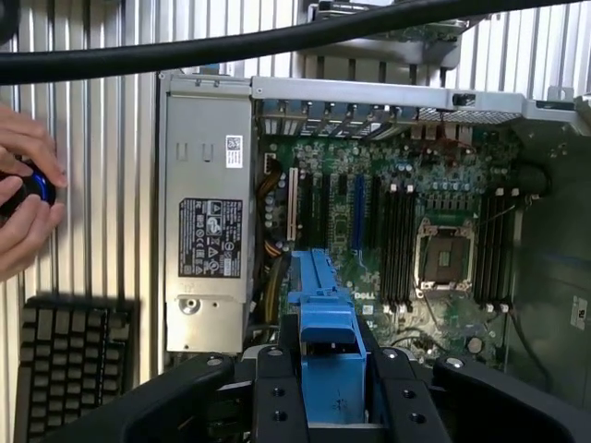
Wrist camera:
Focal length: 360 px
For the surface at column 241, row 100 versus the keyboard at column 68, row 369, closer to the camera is the surface at column 241, row 100.
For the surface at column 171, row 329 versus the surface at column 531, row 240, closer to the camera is the surface at column 171, row 329.
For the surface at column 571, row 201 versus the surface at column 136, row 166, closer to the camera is the surface at column 571, row 201.
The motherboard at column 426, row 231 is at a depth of 45.7 centimetres.
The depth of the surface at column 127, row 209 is 45.5 centimetres.
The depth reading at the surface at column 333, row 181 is 44.7 centimetres.
